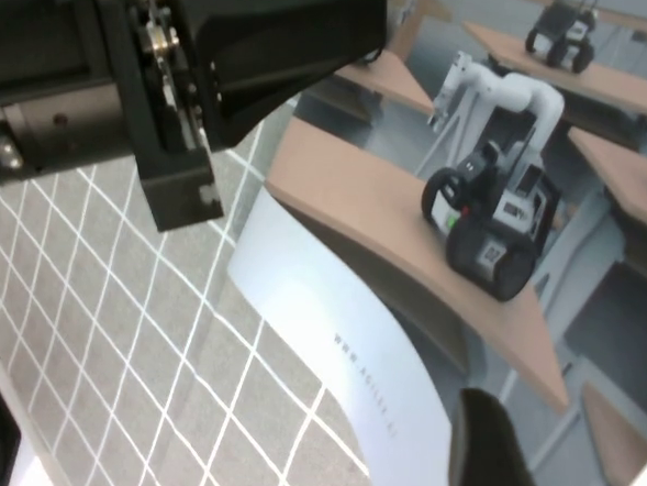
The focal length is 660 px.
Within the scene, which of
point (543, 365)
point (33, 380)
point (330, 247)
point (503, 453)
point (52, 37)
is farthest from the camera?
point (33, 380)

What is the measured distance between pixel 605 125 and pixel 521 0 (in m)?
0.05

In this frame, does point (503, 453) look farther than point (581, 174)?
No

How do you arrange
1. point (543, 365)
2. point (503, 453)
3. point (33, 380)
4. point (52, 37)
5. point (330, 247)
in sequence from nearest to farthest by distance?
point (503, 453) < point (52, 37) < point (543, 365) < point (330, 247) < point (33, 380)

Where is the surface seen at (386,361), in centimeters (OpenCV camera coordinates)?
(2.4, 4.6, 25.7)

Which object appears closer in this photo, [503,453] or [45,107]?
[503,453]

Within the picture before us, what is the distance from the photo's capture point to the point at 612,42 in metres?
0.20

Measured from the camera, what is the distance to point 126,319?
1.284ft

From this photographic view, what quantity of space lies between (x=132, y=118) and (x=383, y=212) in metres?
0.12

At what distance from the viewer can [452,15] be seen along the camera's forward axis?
23.9cm

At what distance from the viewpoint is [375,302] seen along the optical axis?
26.2 cm

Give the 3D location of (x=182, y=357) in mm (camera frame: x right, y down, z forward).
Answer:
(-75, 61, 352)

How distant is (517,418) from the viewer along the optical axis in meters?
0.22

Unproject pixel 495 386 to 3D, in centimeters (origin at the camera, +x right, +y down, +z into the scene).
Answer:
(5.9, 4.9, 22.7)

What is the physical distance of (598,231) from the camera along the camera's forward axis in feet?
0.67

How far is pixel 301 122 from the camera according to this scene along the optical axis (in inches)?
11.44

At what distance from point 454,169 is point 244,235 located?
113mm

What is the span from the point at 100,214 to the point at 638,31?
1.034 feet

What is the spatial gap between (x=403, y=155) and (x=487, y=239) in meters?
0.05

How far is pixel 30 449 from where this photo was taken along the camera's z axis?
1.591 ft

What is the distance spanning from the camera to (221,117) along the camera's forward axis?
0.20 metres

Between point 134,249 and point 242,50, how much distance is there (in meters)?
0.22

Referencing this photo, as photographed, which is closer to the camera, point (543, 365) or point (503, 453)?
point (503, 453)
